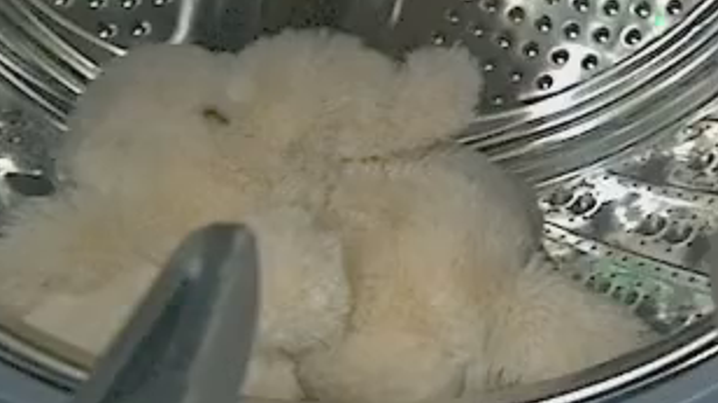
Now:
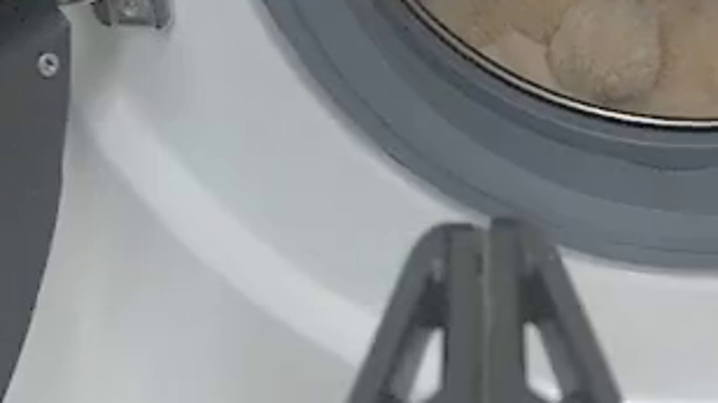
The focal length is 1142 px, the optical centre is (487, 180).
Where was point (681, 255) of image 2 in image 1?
out of view
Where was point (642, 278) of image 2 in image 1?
out of view
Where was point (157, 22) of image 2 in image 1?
out of view
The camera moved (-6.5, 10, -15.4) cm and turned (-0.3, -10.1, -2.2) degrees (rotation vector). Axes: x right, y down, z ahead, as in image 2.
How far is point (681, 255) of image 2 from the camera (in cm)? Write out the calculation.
In image 1: out of view, so can't triangulate
Depth by eye: about 44.3 cm
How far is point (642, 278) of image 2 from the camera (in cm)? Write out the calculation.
In image 1: out of view, so can't triangulate
Depth by eye: about 45.0 cm
